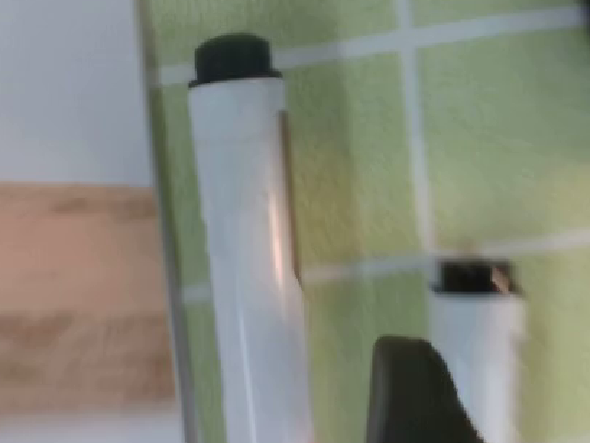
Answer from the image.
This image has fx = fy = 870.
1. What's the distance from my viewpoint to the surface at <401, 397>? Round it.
10 centimeters
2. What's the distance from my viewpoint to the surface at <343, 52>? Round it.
16 centimeters
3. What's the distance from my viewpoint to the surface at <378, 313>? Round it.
16 centimeters
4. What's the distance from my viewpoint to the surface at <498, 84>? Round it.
16 centimeters
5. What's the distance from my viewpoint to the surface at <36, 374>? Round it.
16 centimeters
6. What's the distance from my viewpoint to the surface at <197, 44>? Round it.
15 centimeters
